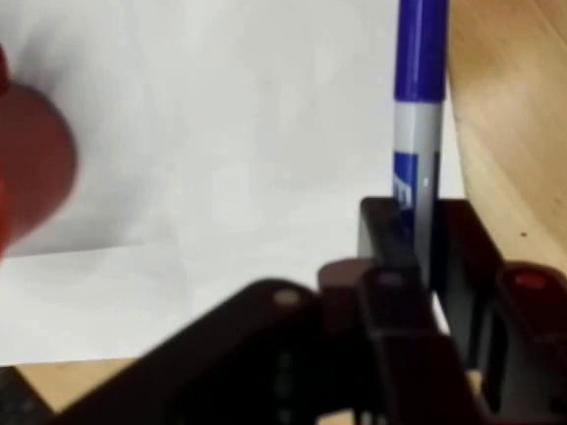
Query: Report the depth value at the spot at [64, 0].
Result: about 35.3 cm
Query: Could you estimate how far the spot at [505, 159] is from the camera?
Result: about 33.9 cm
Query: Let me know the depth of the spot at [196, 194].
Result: about 37.4 cm
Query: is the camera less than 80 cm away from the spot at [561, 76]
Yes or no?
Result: yes
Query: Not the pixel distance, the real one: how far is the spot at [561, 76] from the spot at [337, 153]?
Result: about 10.9 cm
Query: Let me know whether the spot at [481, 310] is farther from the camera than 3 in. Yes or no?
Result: yes
